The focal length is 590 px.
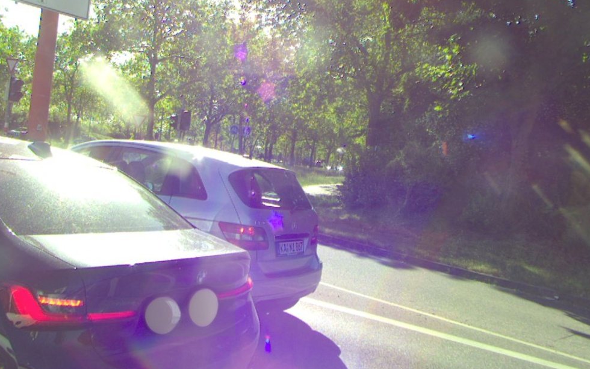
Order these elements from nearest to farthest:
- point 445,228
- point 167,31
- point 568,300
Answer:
point 568,300 < point 445,228 < point 167,31

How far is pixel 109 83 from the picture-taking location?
183 feet

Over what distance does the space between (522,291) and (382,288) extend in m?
3.23

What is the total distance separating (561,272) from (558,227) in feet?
5.40

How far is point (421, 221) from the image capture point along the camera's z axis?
15.6 metres

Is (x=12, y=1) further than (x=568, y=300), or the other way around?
(x=12, y=1)

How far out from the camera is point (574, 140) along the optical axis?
56.6 feet

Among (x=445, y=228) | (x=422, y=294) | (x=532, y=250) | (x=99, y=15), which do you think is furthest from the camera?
(x=99, y=15)

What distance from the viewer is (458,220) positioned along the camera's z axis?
1496 centimetres

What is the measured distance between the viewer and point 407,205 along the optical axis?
16013 millimetres

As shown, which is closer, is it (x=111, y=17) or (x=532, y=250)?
(x=532, y=250)

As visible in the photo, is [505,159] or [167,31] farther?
[167,31]

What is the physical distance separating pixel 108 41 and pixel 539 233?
25.4 m

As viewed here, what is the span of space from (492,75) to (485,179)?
3222 millimetres

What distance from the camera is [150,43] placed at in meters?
34.3

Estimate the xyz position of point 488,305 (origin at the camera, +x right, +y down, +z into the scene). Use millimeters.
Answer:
(2741, 1659, 8788)

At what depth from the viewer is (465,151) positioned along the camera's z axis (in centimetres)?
1750

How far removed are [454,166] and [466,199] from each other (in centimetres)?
107

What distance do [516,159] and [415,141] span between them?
6.40 meters

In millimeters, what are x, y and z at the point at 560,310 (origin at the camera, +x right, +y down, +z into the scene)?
(3990, 1827, 9409)

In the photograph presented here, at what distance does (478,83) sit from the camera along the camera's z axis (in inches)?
528

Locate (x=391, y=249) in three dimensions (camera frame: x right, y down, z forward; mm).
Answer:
(2005, 1322, 12815)

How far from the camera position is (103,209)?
2848 mm
